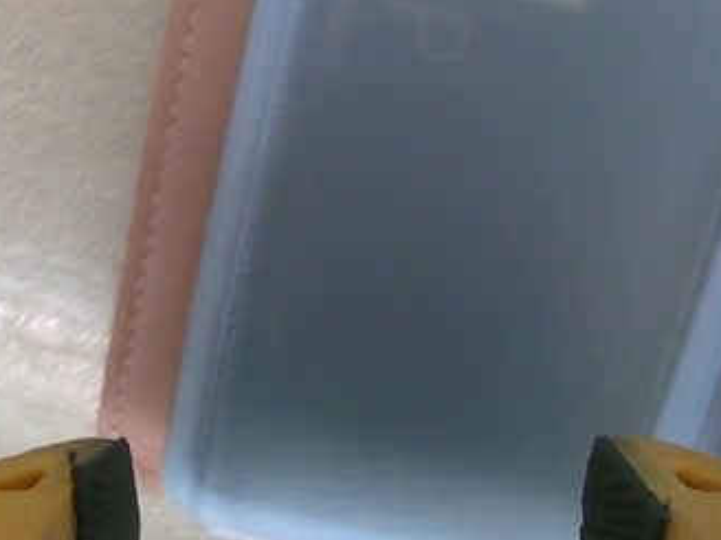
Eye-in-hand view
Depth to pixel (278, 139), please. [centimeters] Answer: Approximately 10.2 cm.
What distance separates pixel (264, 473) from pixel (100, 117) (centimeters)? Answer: Straight line: 5.2 cm.
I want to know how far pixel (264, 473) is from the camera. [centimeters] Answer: It's roughly 11.7 cm from the lens.
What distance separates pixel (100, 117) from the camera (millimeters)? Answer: That's 114 mm.
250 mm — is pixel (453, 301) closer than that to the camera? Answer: yes
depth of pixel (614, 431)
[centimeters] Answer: That's 11.2 cm.
